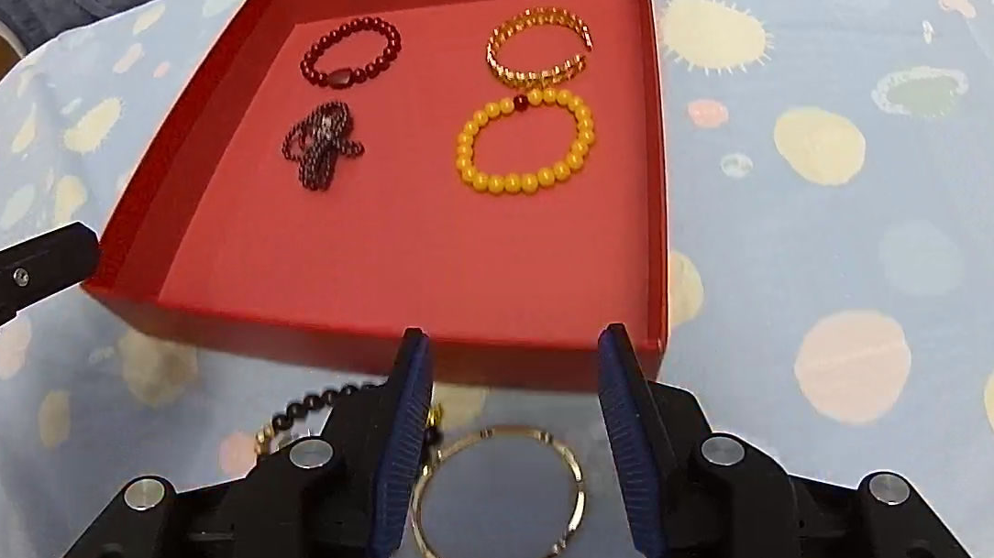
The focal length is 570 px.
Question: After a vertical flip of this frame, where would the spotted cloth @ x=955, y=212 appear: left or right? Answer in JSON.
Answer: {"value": "right"}

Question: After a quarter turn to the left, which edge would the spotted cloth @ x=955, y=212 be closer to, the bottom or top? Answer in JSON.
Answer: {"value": "top"}

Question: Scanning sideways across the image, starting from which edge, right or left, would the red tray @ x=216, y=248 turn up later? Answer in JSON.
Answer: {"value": "right"}

